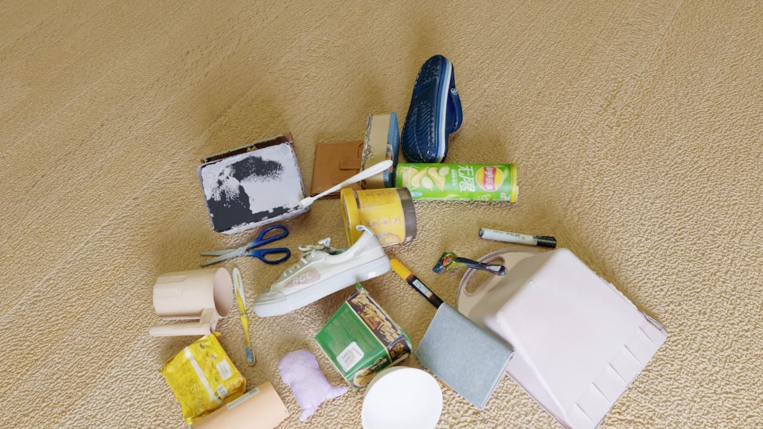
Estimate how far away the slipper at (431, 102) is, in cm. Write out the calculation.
Edges: (445, 57), (417, 163)
Actual size across the line of sight ≈ 21.9 cm
Size in the image = sqrt((445 - 417)^2 + (163 - 57)^2) = 110 px
Focal length ≈ 550 px
Distance from the camera = focal length * actual size / size in the image = 550 * 21.9 / 110 = 109.5 cm
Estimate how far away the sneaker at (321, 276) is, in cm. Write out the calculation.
Edges: (253, 310), (381, 244)
Actual size across the line of sight ≈ 22.7 cm
Size in the image = sqrt((381 - 253)^2 + (310 - 244)^2) = 144 px
Distance from the camera = focal length * actual size / size in the image = 550 * 22.7 / 144 = 86.7 cm
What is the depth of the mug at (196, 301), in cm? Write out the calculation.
Edges: (153, 301), (232, 301)
Actual size across the line of sight ≈ 13.0 cm
Size in the image = 232 - 153 = 79 px
Distance from the camera = focal length * actual size / size in the image = 550 * 13.0 / 79 = 90.5 cm
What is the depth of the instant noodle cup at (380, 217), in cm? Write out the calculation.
Edges: (343, 218), (416, 218)
Actual size across the line of sight ≈ 12.7 cm
Size in the image = 416 - 343 = 73 px
Distance from the camera = focal length * actual size / size in the image = 550 * 12.7 / 73 = 95.7 cm
